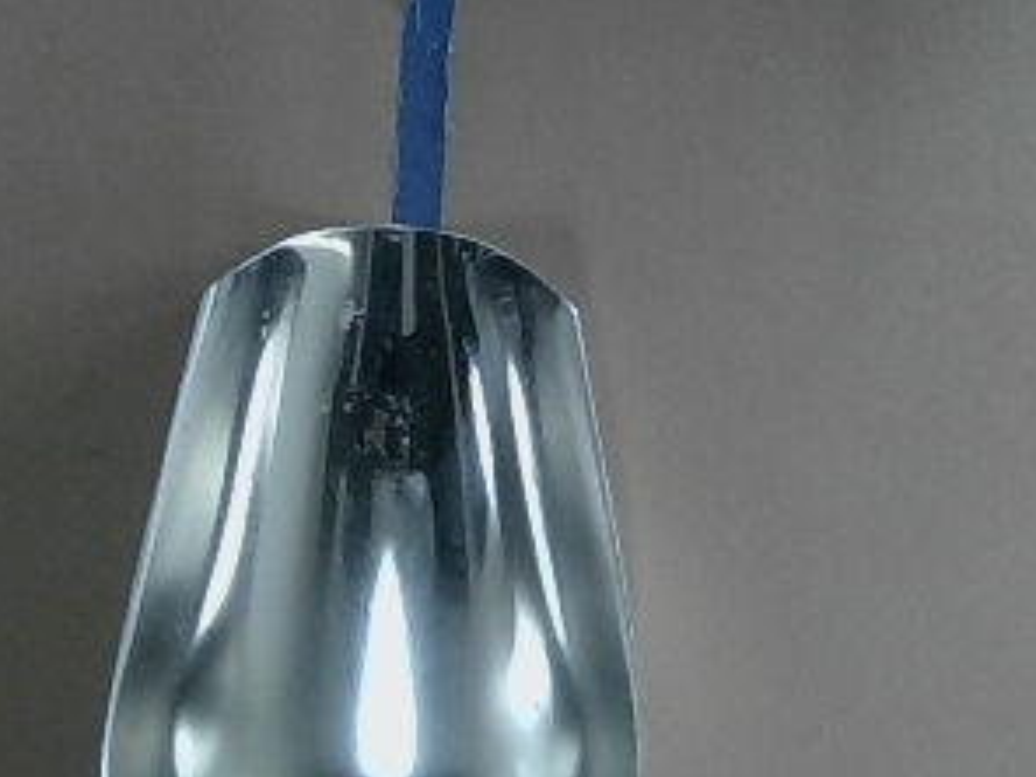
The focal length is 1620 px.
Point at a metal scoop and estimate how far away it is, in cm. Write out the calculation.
Position in the image: (369, 754)
Opposite edges: (110, 714), (631, 714)
Size in pixels = 631 - 110 = 521 px
Physical size ≈ 9.7 cm
Depth = focal length × physical size / size in pixels = 1620 × 9.7 / 521 = 30.2 cm
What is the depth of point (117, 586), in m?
0.328
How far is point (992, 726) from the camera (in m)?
0.330
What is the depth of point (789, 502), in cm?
32.6
